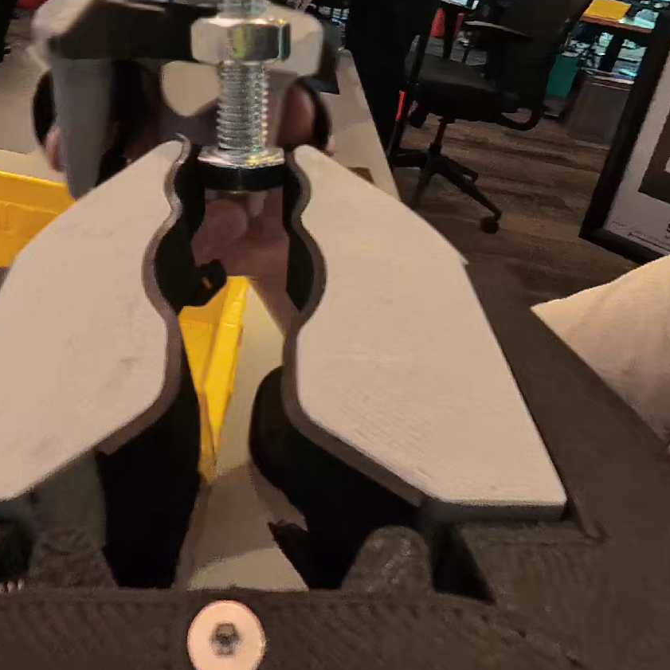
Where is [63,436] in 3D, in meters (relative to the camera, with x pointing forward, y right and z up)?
(0.070, -0.030, -0.010)

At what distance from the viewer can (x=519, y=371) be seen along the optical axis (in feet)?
0.275

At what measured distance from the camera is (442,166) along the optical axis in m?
2.640

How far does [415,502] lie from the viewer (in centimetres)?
7.1

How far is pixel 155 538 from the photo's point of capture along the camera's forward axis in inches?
15.83

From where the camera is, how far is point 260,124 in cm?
11.5

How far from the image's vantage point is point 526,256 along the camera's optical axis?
2524 mm

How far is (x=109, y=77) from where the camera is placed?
0.171m

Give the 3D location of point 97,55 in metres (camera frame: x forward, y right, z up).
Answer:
(0.139, -0.057, 0.068)

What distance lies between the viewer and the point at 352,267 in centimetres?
9.5

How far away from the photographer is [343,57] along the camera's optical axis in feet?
5.693

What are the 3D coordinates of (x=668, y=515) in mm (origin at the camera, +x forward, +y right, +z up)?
(73, 31, -16)
